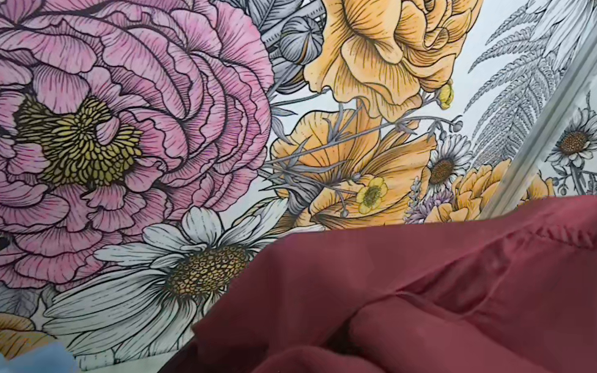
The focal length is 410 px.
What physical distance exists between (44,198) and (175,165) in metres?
0.116

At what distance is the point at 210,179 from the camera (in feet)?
1.696

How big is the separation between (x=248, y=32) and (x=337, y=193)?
25.8 centimetres

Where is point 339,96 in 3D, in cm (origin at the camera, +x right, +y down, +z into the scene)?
(5.4, -10.6, 52.0)

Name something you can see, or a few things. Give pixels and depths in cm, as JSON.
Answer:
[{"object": "wall", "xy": [73, 93], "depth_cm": 41.5}]

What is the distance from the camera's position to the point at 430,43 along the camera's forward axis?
20.73 inches

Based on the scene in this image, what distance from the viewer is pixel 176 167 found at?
0.492 metres

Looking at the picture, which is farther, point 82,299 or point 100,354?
point 100,354

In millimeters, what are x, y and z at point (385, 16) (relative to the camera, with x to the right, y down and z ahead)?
(106, -189, 481)

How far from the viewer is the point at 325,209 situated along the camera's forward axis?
24.43 inches

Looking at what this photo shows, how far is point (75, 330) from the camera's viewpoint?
1.851 ft

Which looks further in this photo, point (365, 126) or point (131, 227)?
point (365, 126)

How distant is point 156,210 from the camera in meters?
0.512

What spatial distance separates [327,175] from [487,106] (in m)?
0.296

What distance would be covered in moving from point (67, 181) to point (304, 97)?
24.8 cm

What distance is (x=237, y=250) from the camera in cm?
59.6

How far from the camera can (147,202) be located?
0.504 metres
